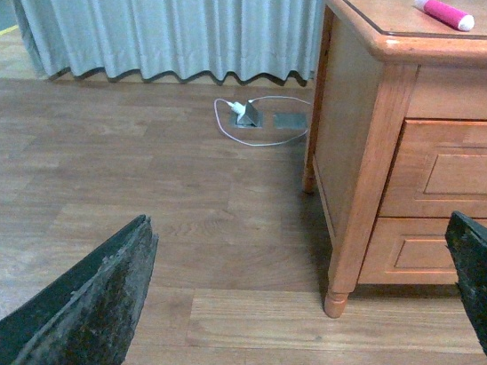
Input: Which half of the photo would you search to find the part of the drawer at (472, 169), left or right? Format: JSON
Output: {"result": "right"}
Input: Taking rightward in the camera view as positive, is the sideways position of the marker at (459, 19) minus that of the gripper negative or positive? Format: JSON
Output: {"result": "positive"}
